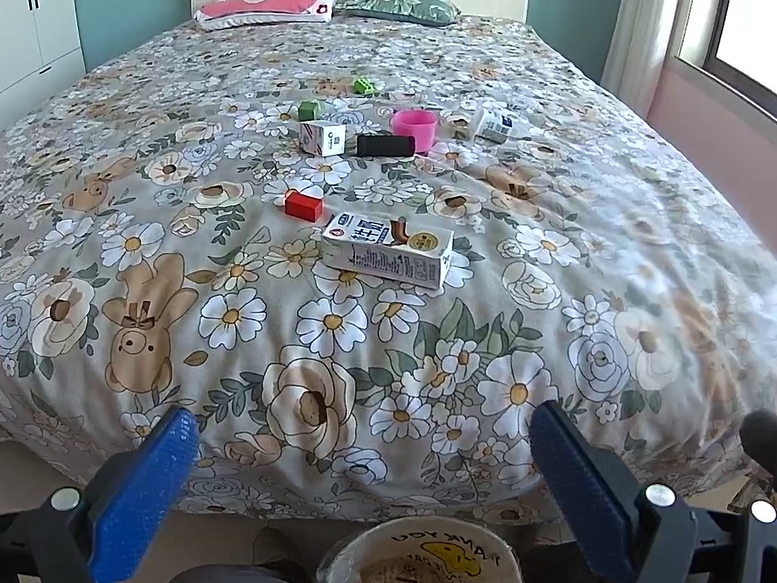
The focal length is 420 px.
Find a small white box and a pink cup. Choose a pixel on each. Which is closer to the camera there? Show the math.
Small white box: pixel (379, 246), depth ~ 38.5 cm
Pink cup: pixel (417, 124), depth ~ 63.6 cm
Compare the depths: 38.5 < 63.6
Answer: small white box
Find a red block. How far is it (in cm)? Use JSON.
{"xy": [298, 205], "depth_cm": 47.4}
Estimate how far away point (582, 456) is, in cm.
8.6
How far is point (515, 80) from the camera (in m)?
1.010
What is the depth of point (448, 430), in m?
0.340
